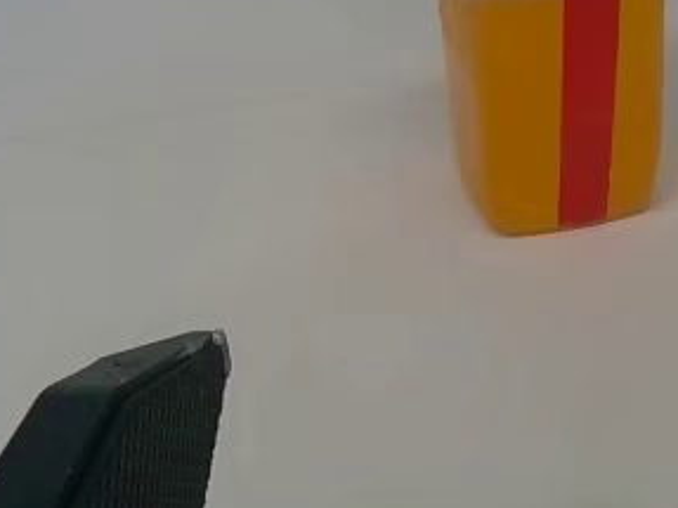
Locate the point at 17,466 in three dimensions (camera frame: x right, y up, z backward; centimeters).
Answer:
(-2.3, -1.6, -7.2)

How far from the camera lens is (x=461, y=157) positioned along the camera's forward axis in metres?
0.231

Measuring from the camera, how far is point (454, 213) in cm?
23.1

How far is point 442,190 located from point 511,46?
5.6 cm

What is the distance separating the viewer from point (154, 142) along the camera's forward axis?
0.936 ft

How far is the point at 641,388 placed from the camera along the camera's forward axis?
17.1 centimetres

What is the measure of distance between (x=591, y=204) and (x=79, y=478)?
6.47 inches

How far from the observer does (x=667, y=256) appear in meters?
0.202

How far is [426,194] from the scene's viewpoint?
0.239 m

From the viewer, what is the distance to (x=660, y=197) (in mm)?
221

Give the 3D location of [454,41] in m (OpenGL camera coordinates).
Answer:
(0.026, 0.047, -0.206)

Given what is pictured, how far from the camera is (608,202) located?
21.2 cm

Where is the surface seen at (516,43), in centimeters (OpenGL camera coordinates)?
(3.7, 4.3, -19.1)

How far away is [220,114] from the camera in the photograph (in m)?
0.294
